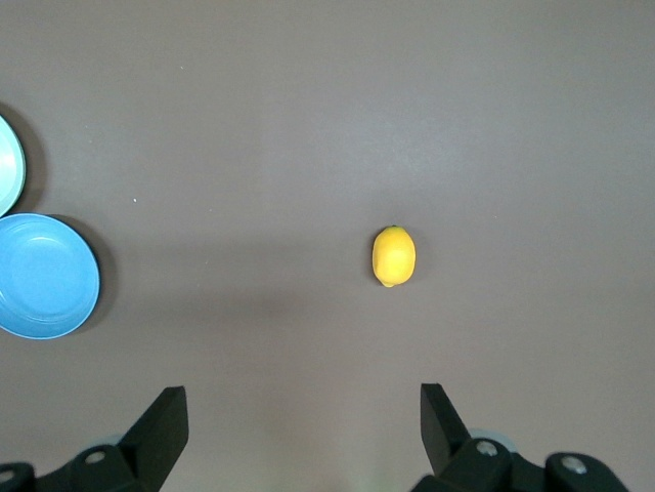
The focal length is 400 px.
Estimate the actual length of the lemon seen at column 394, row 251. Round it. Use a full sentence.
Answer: The real-world length of the lemon seen at column 394, row 251 comes to approximately 9 cm.
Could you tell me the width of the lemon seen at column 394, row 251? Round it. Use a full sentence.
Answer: The lemon seen at column 394, row 251 has a width of 6 cm.
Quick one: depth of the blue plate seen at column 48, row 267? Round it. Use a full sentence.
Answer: Along the camera's viewing axis, the blue plate seen at column 48, row 267 is 61 cm out.
